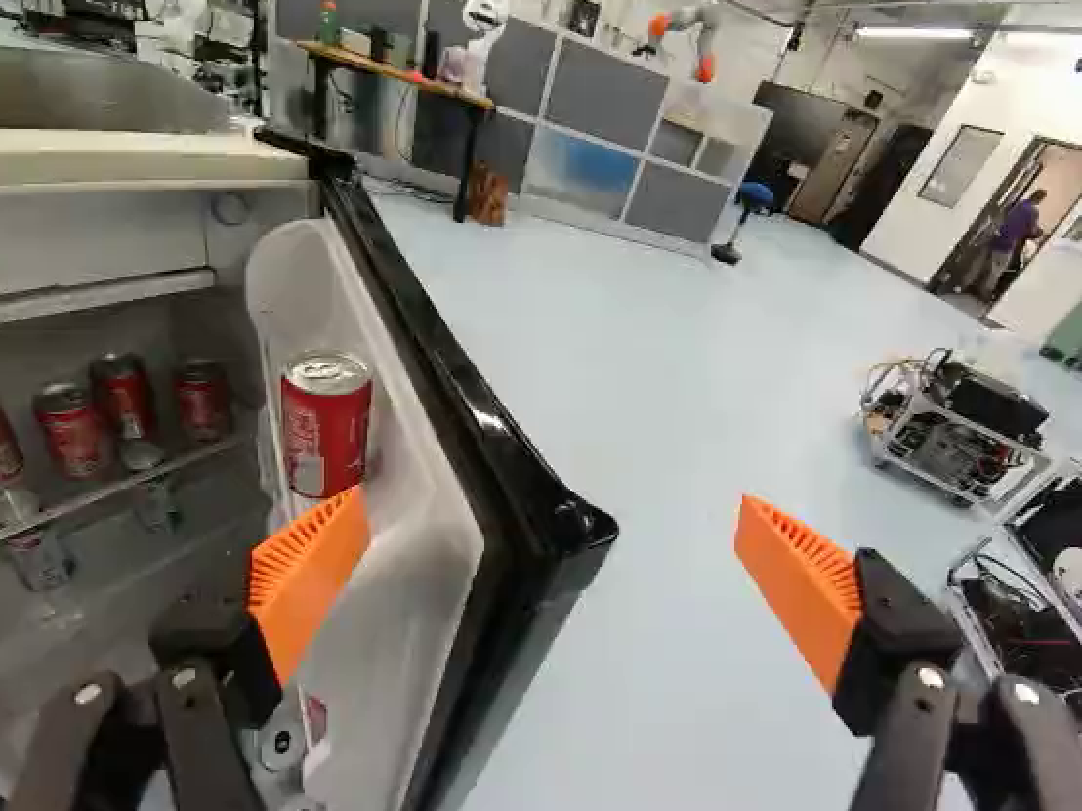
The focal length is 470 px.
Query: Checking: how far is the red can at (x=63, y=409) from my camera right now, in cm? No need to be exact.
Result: 49 cm
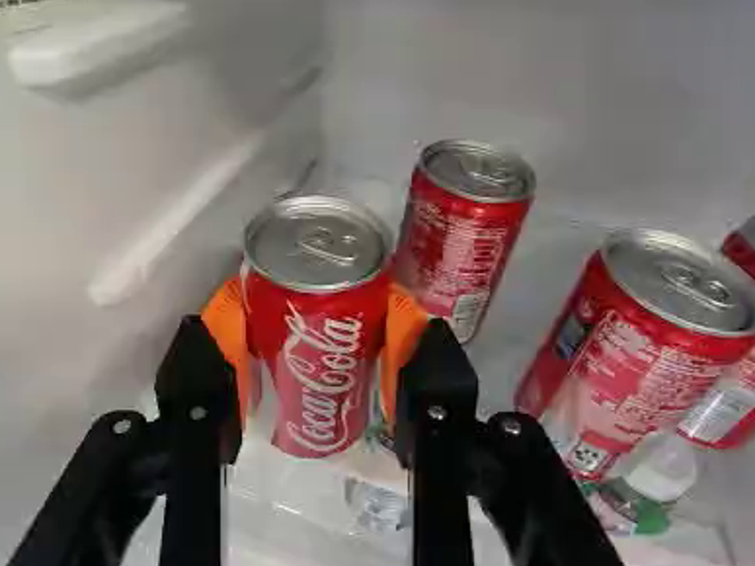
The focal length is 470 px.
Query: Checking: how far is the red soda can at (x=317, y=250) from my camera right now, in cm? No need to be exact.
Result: 16 cm
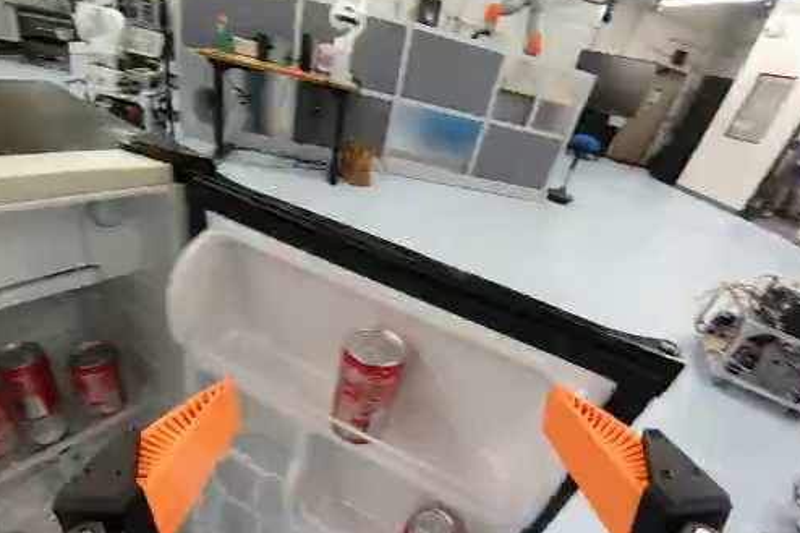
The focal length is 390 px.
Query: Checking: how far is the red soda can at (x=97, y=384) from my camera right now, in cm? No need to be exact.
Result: 54 cm
